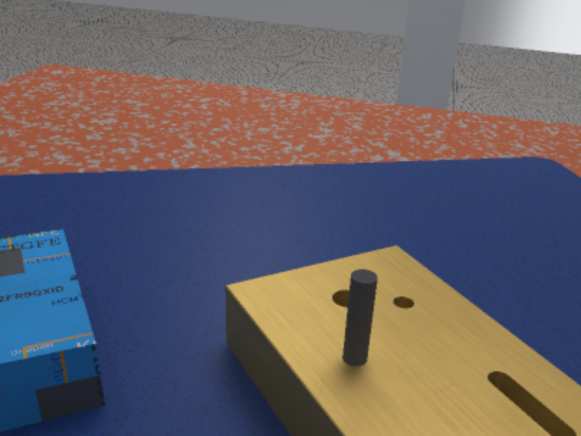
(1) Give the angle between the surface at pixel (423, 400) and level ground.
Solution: 0 degrees
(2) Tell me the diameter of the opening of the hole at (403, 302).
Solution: 0.9 cm
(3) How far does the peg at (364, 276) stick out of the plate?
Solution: 3.7 cm
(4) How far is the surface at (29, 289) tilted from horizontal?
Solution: 0 degrees
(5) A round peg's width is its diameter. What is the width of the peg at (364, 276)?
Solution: 1.0 cm
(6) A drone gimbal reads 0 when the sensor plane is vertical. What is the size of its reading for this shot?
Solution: 26 degrees
